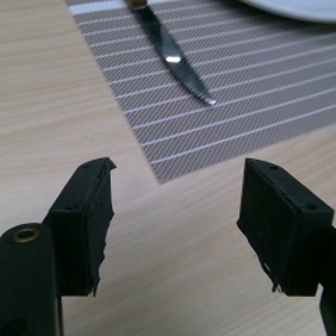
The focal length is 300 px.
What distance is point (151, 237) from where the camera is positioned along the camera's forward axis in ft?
0.47

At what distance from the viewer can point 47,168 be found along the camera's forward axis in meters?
0.15

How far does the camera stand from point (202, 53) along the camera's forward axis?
0.720 ft

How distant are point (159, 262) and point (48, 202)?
0.199 feet

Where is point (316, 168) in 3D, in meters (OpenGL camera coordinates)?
(0.087, 0.000, -0.182)

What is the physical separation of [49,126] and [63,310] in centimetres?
9.7

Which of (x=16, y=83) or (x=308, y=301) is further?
(x=16, y=83)

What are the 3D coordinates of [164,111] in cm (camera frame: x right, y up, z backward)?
(-0.2, 3.5, -18.6)

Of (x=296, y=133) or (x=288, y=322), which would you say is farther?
(x=296, y=133)

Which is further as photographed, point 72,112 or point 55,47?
point 55,47

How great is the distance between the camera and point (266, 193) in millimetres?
87

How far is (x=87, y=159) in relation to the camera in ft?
0.53

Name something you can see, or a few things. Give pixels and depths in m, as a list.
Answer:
- placemat (276, 90): 0.211 m
- knife (175, 56): 0.210 m

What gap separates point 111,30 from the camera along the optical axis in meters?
0.22

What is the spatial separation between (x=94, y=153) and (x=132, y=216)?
0.137 ft

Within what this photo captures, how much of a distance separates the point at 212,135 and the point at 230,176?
2.9 cm

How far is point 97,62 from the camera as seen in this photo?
20.0 centimetres

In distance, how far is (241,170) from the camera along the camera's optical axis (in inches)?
6.81
